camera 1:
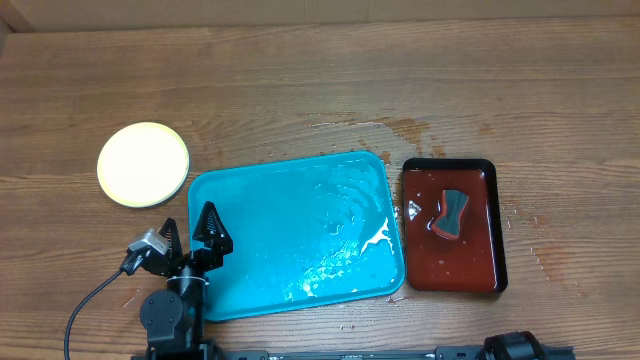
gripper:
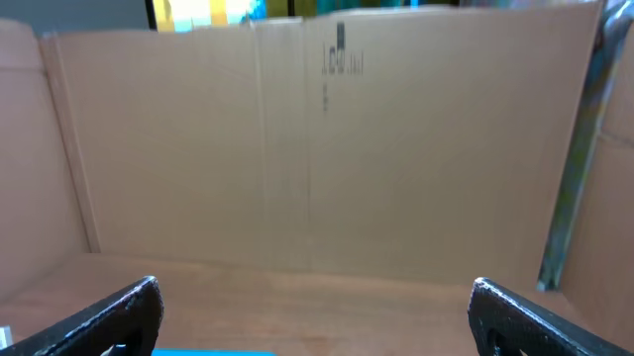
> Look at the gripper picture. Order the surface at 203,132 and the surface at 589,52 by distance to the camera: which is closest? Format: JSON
{"answer": "surface at 589,52"}
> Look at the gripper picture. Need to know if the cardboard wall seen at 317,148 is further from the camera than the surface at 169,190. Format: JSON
{"answer": false}
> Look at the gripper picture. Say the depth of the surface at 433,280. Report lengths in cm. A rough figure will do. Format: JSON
{"answer_cm": 98}
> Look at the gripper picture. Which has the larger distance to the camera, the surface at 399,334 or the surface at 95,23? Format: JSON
{"answer": "surface at 95,23"}
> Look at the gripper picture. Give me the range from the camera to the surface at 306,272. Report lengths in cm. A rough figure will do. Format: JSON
{"answer_cm": 105}
